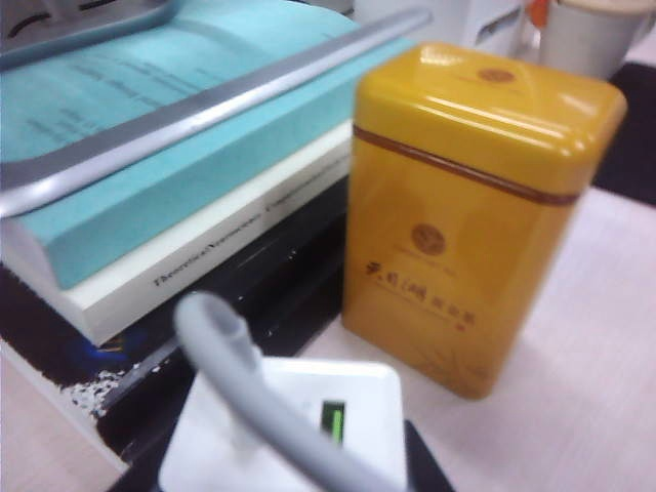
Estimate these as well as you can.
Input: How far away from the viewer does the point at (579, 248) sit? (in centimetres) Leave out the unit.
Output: 29.7
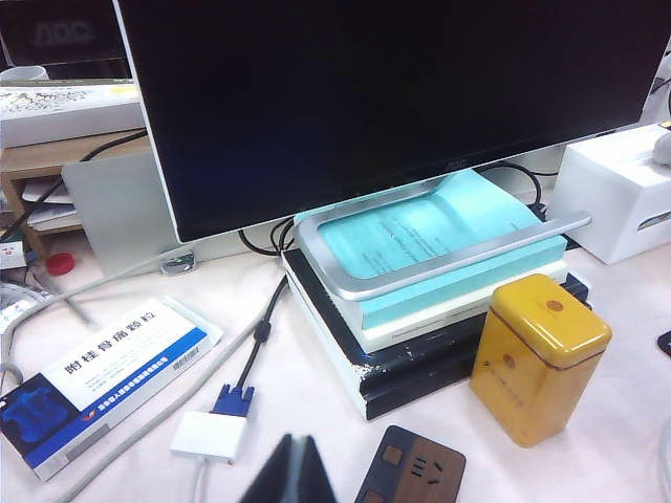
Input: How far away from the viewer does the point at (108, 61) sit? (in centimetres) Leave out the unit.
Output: 69.9
